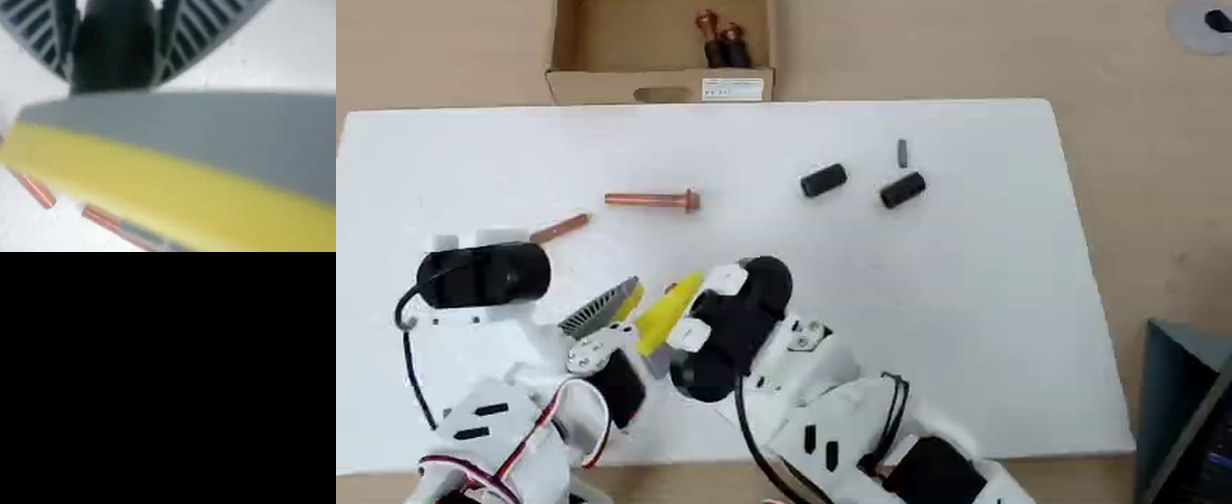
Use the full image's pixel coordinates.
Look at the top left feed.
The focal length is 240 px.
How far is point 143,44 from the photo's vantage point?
0.272 ft

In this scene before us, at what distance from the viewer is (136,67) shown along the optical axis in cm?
8.0

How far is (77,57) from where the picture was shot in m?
0.081

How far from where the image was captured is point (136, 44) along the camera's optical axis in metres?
0.081

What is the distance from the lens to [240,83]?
31.1 cm

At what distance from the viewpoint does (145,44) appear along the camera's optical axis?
0.083 m

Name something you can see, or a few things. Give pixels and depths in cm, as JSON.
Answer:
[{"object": "black sleeve", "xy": [112, 47], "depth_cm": 7.8}]

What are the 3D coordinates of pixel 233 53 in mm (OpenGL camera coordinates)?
(85, 105, -342)

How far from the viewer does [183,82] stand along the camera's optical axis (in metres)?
0.313

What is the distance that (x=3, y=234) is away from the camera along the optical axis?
219 mm
